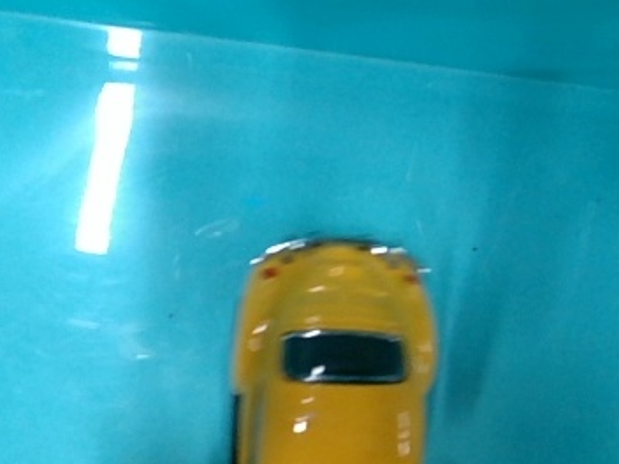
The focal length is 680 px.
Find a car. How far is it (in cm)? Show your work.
Location: (333, 341)
Endpoints: (233, 450), (423, 460)
Apparent span = √((423 − 233)² + (460 − 450)²) = 190 px
Physical span ≈ 4.2 cm
Distance = focal length × physical span ÷ apparent span = 680 × 4.2 ÷ 190 = 15.0 cm
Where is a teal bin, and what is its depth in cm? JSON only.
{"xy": [595, 65], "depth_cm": 15.2}
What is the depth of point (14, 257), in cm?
16.1
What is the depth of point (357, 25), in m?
0.140
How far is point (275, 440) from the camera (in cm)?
13.8
